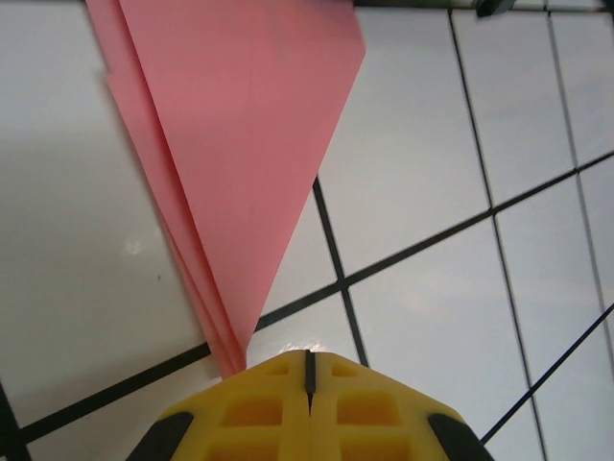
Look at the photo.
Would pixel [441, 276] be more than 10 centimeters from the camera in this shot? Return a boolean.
True
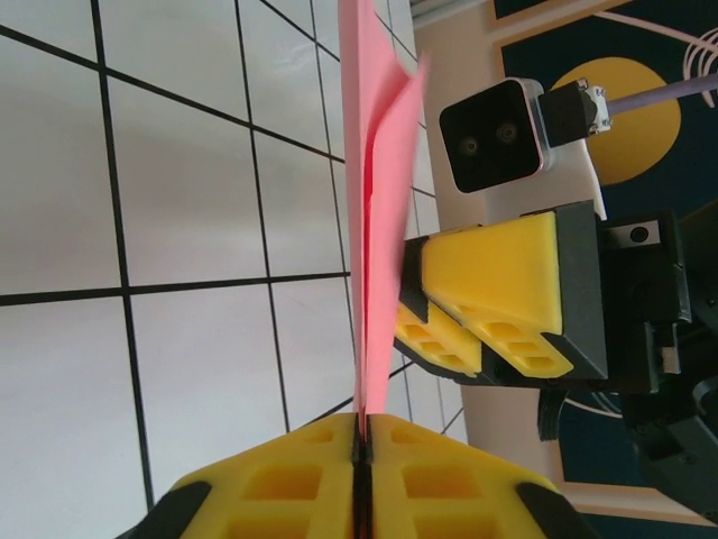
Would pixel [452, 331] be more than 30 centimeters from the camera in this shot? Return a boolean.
False
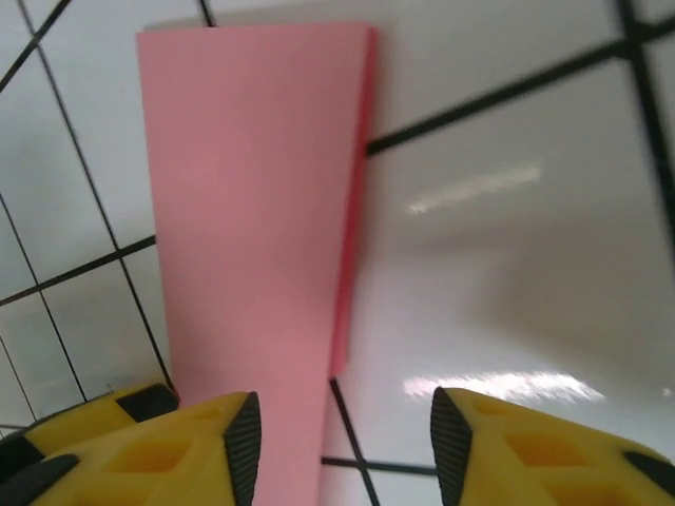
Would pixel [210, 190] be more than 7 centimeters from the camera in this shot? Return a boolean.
True
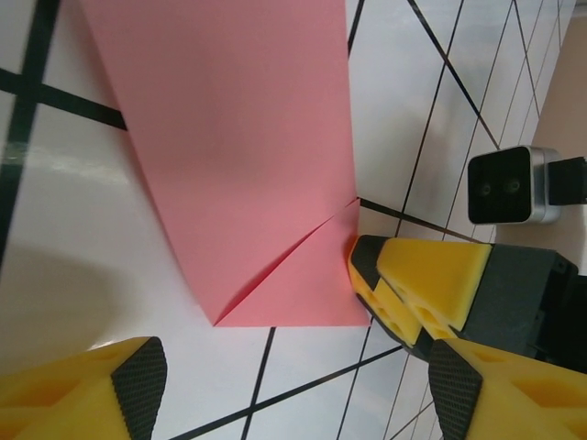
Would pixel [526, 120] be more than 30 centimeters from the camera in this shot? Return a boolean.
True
